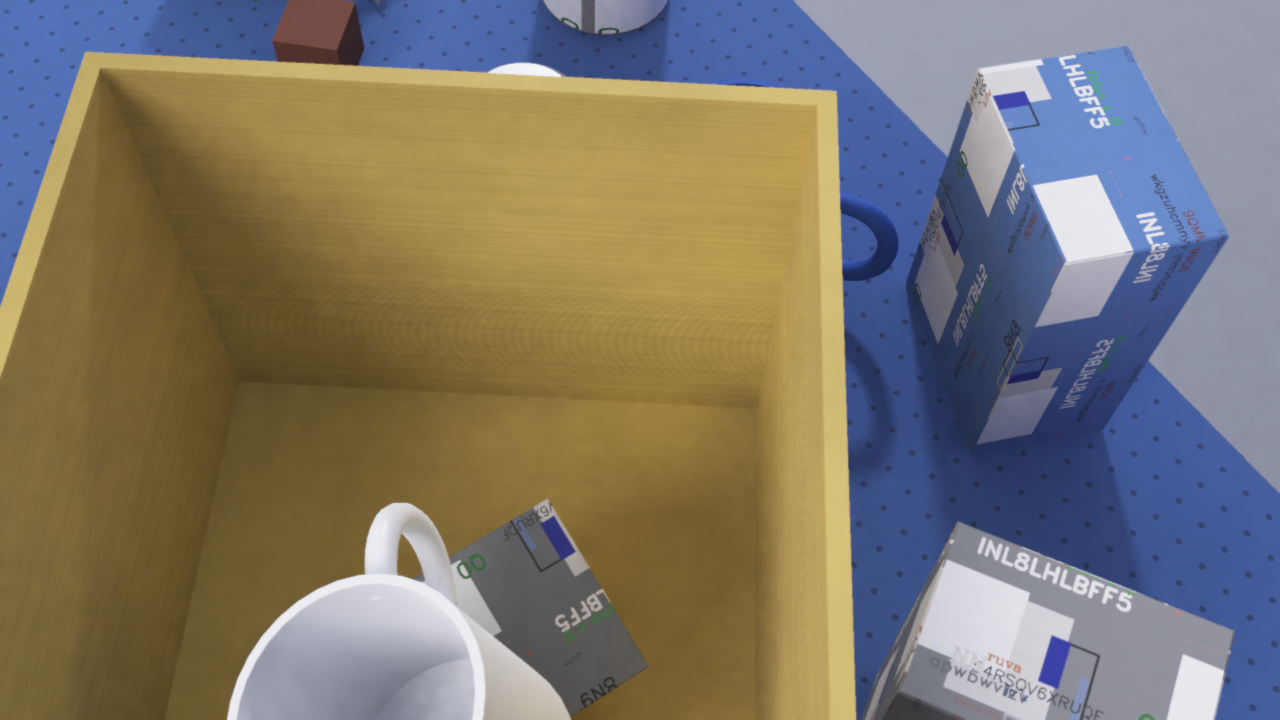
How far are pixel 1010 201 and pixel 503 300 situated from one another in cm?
21.3

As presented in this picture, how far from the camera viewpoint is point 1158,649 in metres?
0.45

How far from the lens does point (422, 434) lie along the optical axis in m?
0.66

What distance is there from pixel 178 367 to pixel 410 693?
18.2 cm

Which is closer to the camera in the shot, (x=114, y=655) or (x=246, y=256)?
(x=114, y=655)

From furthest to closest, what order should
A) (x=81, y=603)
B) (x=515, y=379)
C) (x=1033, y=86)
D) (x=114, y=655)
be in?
(x=515, y=379), (x=1033, y=86), (x=114, y=655), (x=81, y=603)

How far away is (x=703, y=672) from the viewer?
1.979 ft

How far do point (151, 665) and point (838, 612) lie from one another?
313 millimetres

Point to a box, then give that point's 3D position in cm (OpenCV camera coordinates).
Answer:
[1057, 247], at (15.7, -4.2, 53.1)

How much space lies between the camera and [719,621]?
615mm

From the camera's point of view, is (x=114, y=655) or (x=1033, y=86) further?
(x=1033, y=86)

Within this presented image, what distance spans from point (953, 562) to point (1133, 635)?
0.198 ft

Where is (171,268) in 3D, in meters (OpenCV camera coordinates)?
(-0.188, -0.037, 0.566)

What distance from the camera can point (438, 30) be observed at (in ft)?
2.60

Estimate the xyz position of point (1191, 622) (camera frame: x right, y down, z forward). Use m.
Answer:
(0.177, 0.084, 0.454)

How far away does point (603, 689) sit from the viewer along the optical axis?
51.3cm

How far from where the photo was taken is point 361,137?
509 millimetres

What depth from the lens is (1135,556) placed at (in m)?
0.64
